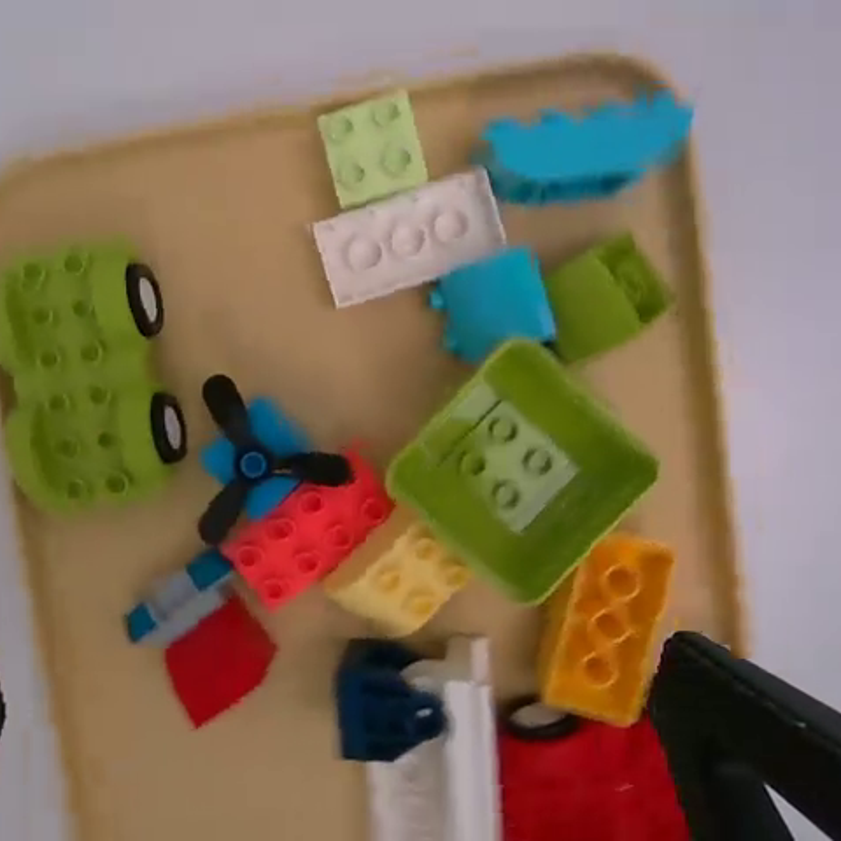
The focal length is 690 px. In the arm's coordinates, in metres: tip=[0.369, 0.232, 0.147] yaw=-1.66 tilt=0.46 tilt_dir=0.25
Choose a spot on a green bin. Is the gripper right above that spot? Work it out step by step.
Green bin: pixel (463, 528)
Spot straight below the gripper: (397, 511)
Offset right in the image: about 0.023 m
Offset up in the image: about -0.003 m
Image right, in the arm's axes = (cos(yaw), sin(yaw)) = (cos(-1.66), sin(-1.66)) = (-0.089, -0.996)
Image up, in the arm's axes = (-sin(yaw), cos(yaw)) = (0.996, -0.089)
Move = offset right * image right + offset up * image up = 0.023 * (-0.089, -0.996) + (-0.003) * (0.996, -0.089) = (-0.005, -0.023) m
Goal = tip + move = (0.369, 0.232) + (-0.005, -0.023) = (0.364, 0.209) m
Length of the move = sqrt((-0.005)^2 + (-0.023)^2) = 0.024 m
Lined up (within 0.02 m)? 0.024 >= 0.02, so no
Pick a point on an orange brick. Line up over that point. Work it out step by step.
Orange brick: pixel (607, 626)
Spot straight below the gripper: (397, 511)
Offset right in the image: about 0.075 m
Offset up in the image: about -0.041 m
Image right, in the arm's axes = (cos(yaw), sin(yaw)) = (cos(-1.66), sin(-1.66)) = (-0.089, -0.996)
Image up, in the arm's axes = (-sin(yaw), cos(yaw)) = (0.996, -0.089)
Move = offset right * image right + offset up * image up = 0.075 * (-0.089, -0.996) + (-0.041) * (0.996, -0.089) = (-0.048, -0.071) m
Goal = tip + move = (0.369, 0.232) + (-0.048, -0.071) = (0.321, 0.161) m
Length of the move = sqrt((-0.048)^2 + (-0.071)^2) = 0.086 m
Lined up to begin with (within 0.02 m)? 0.086 >= 0.02, so no
